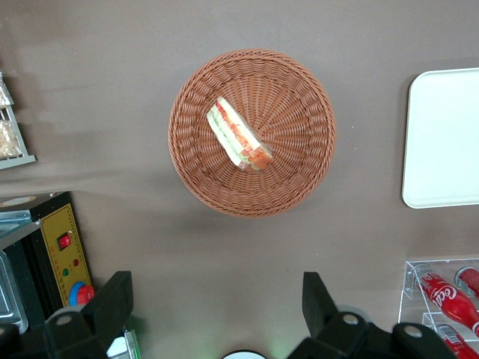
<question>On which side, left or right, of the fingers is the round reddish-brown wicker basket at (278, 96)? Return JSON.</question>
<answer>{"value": "right"}</answer>
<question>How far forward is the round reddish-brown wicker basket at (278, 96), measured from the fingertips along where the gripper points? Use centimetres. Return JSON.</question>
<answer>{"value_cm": 39.7}</answer>
